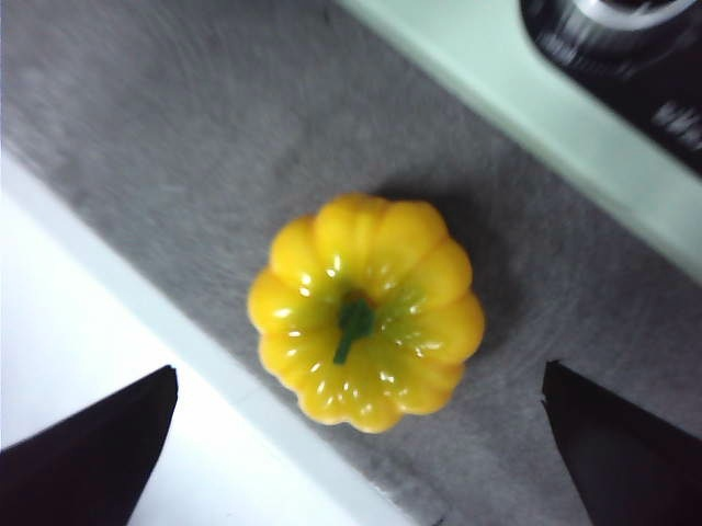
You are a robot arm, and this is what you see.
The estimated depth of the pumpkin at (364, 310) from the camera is 0.17 metres.
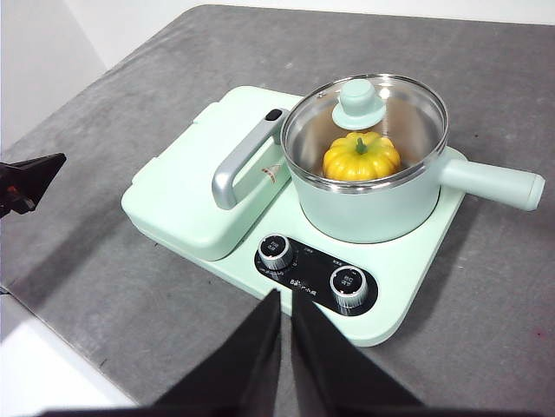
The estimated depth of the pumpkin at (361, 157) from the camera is 0.40 metres.
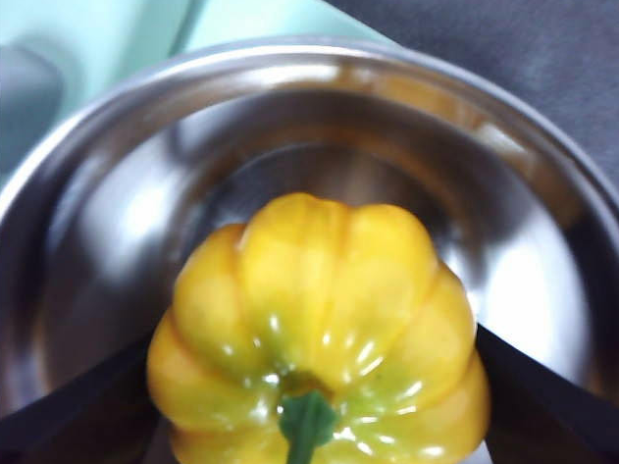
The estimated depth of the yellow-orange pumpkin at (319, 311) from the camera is 0.09 metres.
